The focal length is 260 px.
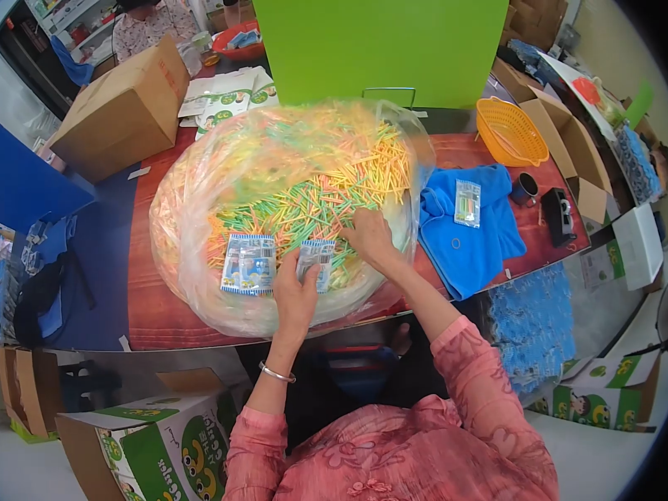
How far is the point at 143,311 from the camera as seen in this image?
0.473 meters

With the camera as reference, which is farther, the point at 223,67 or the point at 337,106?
the point at 223,67

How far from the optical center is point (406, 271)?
0.377 m

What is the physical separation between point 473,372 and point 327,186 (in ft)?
1.419

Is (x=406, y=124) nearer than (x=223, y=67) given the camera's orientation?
Yes

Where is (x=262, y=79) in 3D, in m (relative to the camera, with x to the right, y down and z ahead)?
(-0.196, -0.509, 0.624)

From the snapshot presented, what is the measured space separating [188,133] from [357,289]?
65.9cm

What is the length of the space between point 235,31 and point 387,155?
77.6cm

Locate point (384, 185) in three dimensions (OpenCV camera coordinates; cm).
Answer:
(10.7, -13.6, 52.7)

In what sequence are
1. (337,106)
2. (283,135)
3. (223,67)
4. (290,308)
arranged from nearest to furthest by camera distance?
(290,308) → (283,135) → (337,106) → (223,67)

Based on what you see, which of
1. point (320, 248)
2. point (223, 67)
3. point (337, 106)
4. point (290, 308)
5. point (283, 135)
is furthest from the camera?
point (223, 67)

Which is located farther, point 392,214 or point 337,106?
point 337,106

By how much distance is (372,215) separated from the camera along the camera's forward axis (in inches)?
16.18

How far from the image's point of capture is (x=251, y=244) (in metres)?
0.442

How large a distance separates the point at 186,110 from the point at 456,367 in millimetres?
905

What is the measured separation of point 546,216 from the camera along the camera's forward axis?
20.83 inches

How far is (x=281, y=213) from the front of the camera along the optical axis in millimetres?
512

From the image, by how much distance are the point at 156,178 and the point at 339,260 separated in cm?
56.0

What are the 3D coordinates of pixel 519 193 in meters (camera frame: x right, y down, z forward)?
(0.504, -0.151, 0.551)

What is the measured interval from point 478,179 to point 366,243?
14.39 inches

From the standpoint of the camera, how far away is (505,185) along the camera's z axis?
0.516 m

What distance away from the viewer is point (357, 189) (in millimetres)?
524

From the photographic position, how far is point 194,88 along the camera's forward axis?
2.042 feet
